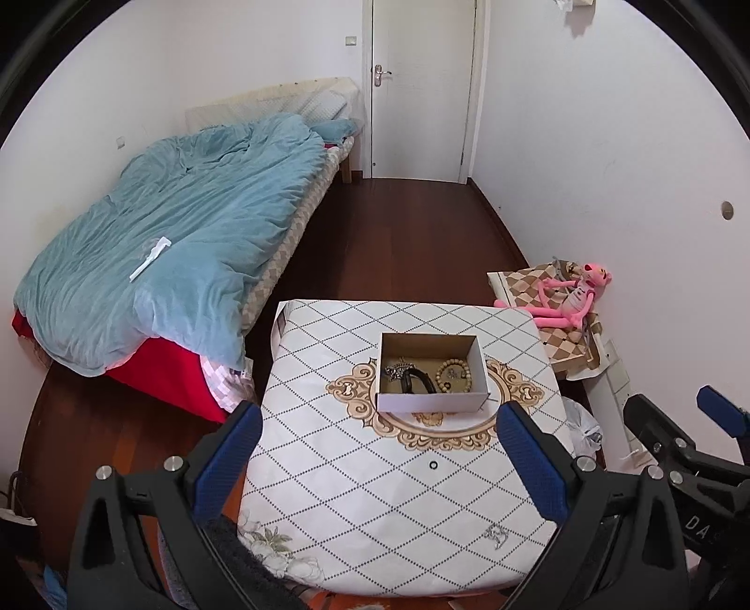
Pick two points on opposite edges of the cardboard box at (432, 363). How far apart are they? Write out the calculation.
Physical span ≈ 14.0 cm
Endpoints: (432, 334), (432, 412)
Span in the image = 412 - 334 = 78 px
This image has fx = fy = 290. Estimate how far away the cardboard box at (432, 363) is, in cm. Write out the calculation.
Distance from the camera = focal length * physical span / span in the image = 290 * 14.0 / 78 = 52.1 cm
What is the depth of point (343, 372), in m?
0.533
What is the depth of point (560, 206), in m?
1.040
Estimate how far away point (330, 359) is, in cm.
55.3
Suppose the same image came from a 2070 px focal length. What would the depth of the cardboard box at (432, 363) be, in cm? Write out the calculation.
Distance from the camera = focal length * physical span / span in the image = 2070 * 14.0 / 78 = 371.5 cm
